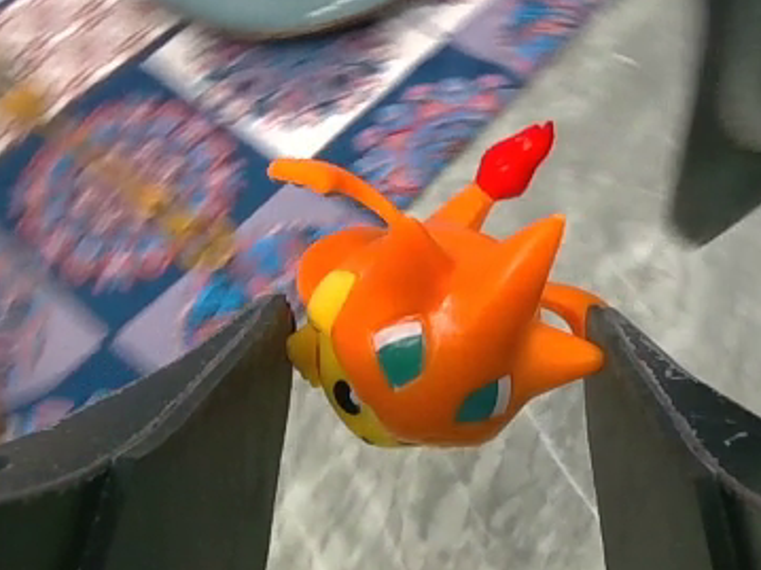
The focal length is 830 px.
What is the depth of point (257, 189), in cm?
40.7
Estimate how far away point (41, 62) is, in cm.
44.4
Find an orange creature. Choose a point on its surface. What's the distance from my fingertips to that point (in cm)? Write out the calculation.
Where the fingertips would meet: pixel (445, 322), depth ≈ 14.9 cm
Orange creature: pixel (435, 337), depth ≈ 13.1 cm
Forward = object depth − fingertip depth = 13.1 − 14.9 = -1.8 cm
Right of the fingertips ≈ -0.1 cm
Down from the fingertips ≈ 0.0 cm
Straight-line distance = √(forward² + right² + down²) = √((-1.8)² + (-0.1)² + 0.0²) = 1.8 cm
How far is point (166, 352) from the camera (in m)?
0.358
